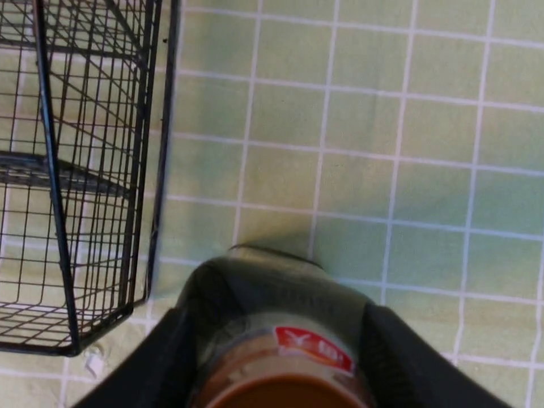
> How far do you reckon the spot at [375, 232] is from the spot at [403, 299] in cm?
4.6
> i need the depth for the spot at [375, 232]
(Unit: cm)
32.8
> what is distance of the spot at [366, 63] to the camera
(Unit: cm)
33.4
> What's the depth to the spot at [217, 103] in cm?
33.1
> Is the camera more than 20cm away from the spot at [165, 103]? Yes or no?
Yes.
